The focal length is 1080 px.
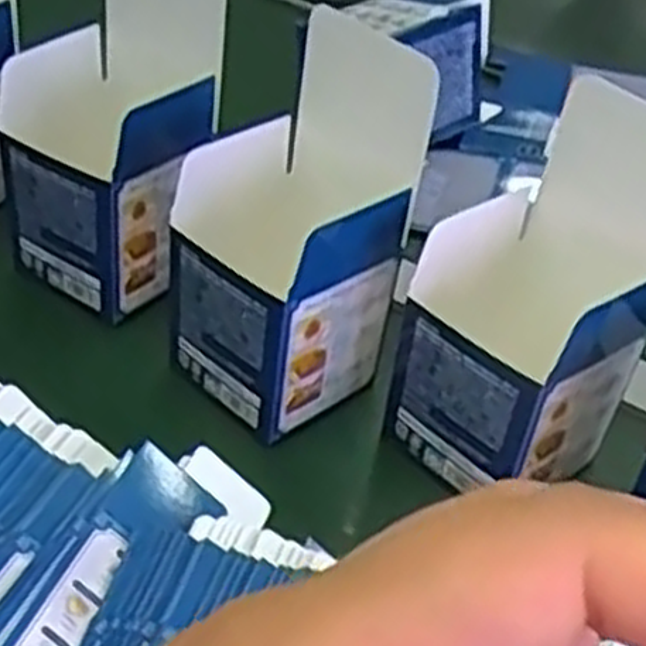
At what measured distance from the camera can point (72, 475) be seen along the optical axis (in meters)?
0.392

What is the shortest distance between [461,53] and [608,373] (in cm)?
30.4

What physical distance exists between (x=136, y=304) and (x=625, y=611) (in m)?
0.502

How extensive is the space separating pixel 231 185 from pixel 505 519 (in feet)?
1.391

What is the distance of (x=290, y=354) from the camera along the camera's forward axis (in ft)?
1.682

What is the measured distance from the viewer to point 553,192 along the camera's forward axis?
0.530 meters

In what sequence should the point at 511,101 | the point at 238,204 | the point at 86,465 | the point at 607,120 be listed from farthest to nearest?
the point at 511,101 → the point at 238,204 → the point at 607,120 → the point at 86,465

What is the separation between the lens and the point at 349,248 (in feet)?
1.670

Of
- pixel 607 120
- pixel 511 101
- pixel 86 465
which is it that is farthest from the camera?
pixel 511 101

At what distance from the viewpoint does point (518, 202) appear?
53.9cm

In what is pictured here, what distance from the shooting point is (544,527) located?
0.138 metres

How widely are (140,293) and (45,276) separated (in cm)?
5.8

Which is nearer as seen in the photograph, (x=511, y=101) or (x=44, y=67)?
(x=44, y=67)

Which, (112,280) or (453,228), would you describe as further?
(112,280)

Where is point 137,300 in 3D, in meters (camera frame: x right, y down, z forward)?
(-0.105, -0.013, 0.614)

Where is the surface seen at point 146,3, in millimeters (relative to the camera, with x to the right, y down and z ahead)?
(-97, -173, 602)

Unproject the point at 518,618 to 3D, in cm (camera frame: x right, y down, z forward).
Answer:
(2.4, 3.7, 13.2)

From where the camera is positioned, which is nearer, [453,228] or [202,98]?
[453,228]

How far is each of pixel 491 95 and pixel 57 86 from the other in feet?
1.095

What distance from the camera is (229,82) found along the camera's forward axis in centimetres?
59.3

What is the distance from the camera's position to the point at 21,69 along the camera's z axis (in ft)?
1.892

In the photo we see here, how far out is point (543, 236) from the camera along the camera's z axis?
0.542m

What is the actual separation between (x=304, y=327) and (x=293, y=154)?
0.347 feet
